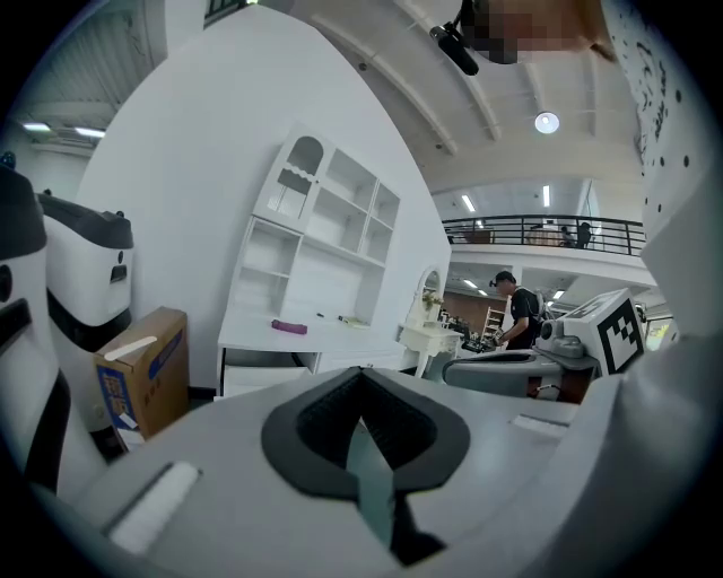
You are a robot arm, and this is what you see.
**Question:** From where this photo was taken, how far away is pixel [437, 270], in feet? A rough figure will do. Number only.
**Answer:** 7

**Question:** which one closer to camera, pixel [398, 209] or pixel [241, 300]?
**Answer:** pixel [241, 300]

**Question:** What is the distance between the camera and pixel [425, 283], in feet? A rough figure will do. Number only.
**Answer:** 7

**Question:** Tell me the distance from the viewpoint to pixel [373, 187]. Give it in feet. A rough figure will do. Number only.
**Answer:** 4

